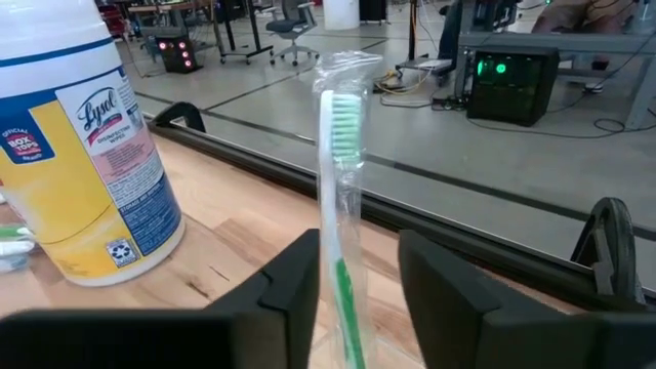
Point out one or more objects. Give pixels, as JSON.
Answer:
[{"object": "clear wrapper", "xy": [343, 134]}]

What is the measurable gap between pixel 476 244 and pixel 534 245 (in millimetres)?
1428

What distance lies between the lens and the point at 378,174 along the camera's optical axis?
2.047 m

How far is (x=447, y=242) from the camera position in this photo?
0.902 ft

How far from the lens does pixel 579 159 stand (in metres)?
2.004

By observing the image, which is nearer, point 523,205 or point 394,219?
point 394,219

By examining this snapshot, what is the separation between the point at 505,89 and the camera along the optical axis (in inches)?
97.76

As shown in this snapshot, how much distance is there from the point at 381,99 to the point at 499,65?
3.443 ft

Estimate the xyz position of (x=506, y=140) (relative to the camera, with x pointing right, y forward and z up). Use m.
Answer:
(1.234, 2.288, 0.311)

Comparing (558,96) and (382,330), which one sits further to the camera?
(558,96)

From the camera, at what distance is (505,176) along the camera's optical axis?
1910 millimetres

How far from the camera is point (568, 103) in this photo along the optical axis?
2.745m

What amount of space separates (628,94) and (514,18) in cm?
117.7

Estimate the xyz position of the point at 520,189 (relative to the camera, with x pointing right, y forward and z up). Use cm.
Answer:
(104.5, 180.2, -1.7)

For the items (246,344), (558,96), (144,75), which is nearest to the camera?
(246,344)

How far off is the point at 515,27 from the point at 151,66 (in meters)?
4.900

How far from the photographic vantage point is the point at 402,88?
130.89 inches

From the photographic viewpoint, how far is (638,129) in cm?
225.7
